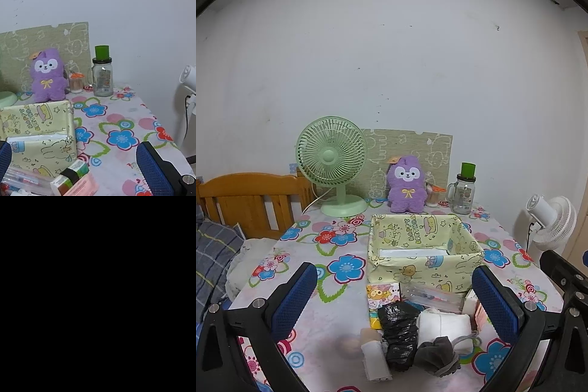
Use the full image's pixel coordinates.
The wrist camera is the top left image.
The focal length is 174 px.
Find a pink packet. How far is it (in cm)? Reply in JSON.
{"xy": [77, 193], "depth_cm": 24.9}
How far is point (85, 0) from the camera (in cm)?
64.1
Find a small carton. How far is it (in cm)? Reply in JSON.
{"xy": [70, 177], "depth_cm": 25.8}
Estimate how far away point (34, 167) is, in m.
0.300
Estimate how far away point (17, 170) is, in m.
0.280
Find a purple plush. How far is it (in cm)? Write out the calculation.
Location: (47, 74)
Opposite edges: (31, 77), (64, 73)
Size in pixels = sqrt((64 - 31)^2 + (77 - 73)^2) = 33 px
True size ≈ 13.0 cm
Distance from the camera = focal length * true size / size in pixels = 174 * 13.0 / 33 = 68.5 cm
